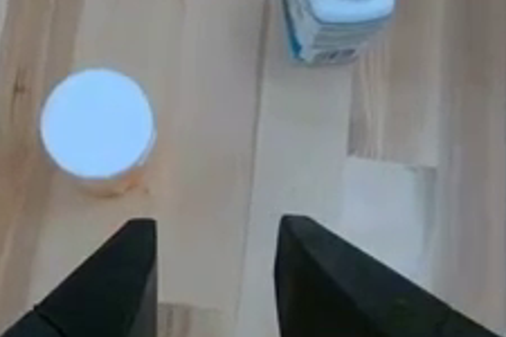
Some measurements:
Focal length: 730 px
the white-capped amber bottle width across (millimeters): 47
range to the white-capped amber bottle (millimeters): 291
